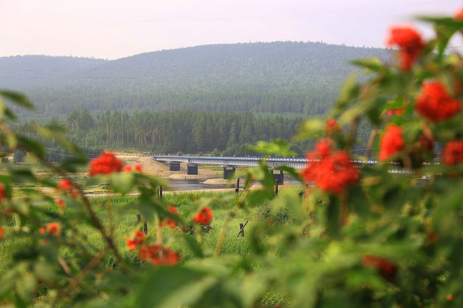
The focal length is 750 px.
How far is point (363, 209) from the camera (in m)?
0.916
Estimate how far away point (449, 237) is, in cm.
91.5
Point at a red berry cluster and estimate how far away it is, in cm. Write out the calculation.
Location: (330, 168)
Endpoints: (307, 154), (353, 184)
Size in the image = sqrt((353 - 307)^2 + (184 - 154)^2) = 55 px
Physical size ≈ 6.6 cm
Depth = focal length * physical size / size in the image = 750 * 6.6 / 55 = 90.0 cm
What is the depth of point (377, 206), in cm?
91.8
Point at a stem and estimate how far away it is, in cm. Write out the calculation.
Location: (92, 215)
Endpoints: (40, 157), (127, 273)
Size in the image = sqrt((127 - 40)^2 + (273 - 157)^2) = 145 px
Physical size ≈ 17.7 cm
Depth = focal length * physical size / size in the image = 750 * 17.7 / 145 = 91.6 cm
